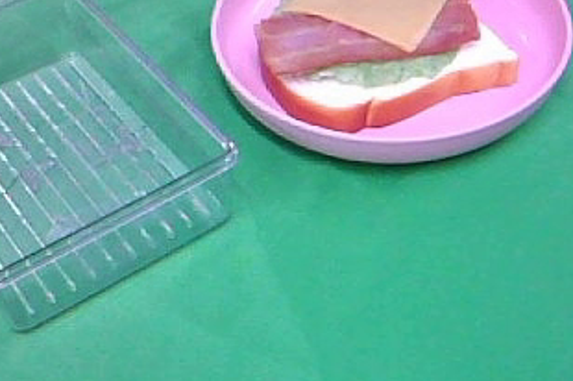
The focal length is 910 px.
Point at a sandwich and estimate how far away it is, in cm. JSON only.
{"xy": [381, 37], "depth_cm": 51.9}
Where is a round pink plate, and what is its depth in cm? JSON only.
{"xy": [520, 4], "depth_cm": 56.9}
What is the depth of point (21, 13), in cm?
53.0
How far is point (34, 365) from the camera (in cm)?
41.8
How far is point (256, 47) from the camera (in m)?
0.552
